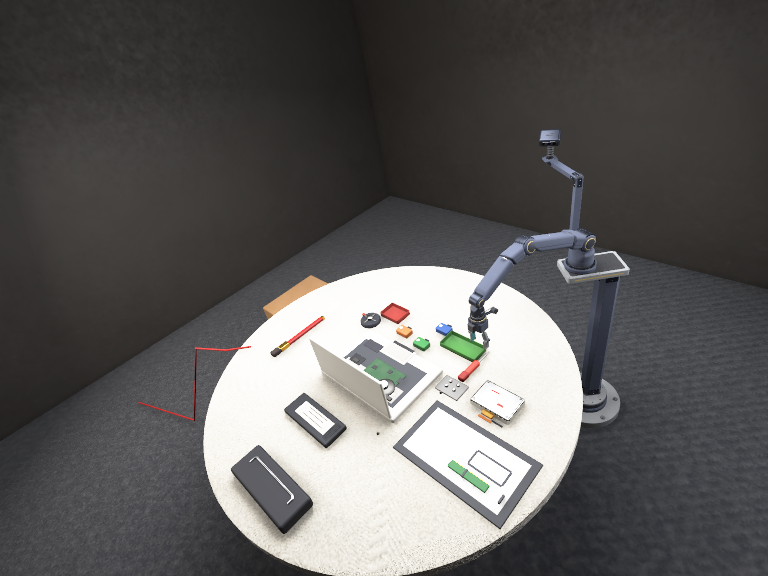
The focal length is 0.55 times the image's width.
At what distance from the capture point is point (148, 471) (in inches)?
105.68

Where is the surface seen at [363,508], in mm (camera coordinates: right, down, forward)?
(-72, 777, 1517)

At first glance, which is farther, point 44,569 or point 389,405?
point 44,569

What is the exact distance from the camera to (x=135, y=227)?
332.1cm

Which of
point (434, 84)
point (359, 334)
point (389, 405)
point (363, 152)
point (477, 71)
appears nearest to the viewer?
point (389, 405)

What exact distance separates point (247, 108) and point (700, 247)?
368.6 centimetres

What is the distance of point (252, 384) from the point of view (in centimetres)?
209.9

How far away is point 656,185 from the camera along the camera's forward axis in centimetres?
307.0

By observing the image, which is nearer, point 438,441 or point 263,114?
point 438,441

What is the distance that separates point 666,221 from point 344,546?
310.5 centimetres

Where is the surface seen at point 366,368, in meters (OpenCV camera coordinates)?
(-0.081, 0.373, 1.997)

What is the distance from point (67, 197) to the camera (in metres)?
2.96

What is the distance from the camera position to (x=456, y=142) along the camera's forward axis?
13.420 feet

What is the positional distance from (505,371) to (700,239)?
2.20 m

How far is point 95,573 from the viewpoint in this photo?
2240 mm

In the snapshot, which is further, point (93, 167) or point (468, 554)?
point (93, 167)

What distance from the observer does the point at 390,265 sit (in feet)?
13.17

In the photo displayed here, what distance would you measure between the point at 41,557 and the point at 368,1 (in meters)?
4.71

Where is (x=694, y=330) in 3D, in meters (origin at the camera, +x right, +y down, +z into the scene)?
(2.001, 0.274, 2.774)

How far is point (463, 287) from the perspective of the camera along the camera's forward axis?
2.40 metres

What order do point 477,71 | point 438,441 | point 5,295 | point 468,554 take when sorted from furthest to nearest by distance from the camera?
point 477,71, point 5,295, point 438,441, point 468,554

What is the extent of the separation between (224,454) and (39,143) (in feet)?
8.00

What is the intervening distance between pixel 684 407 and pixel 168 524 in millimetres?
2921
